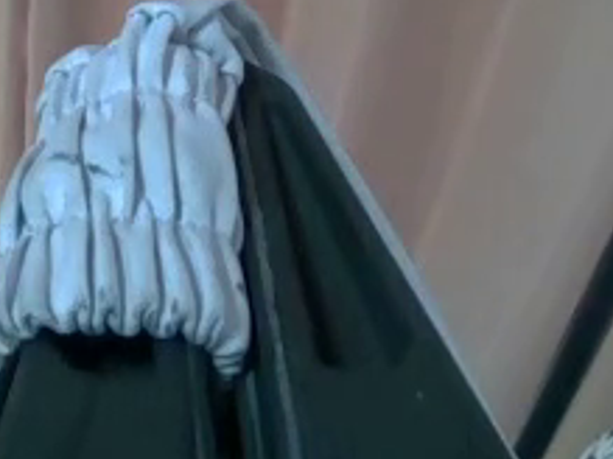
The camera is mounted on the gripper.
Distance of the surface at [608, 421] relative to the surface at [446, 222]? Somewhere around 10.2 inches.
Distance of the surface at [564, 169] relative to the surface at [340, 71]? Somewhere around 8.3 inches.
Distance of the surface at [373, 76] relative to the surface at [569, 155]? Somewhere around 7.1 inches.
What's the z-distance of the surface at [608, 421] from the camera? Around 39.4 inches.
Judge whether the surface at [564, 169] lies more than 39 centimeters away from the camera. Yes.
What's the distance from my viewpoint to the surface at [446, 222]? I'd estimate 37.0 inches.
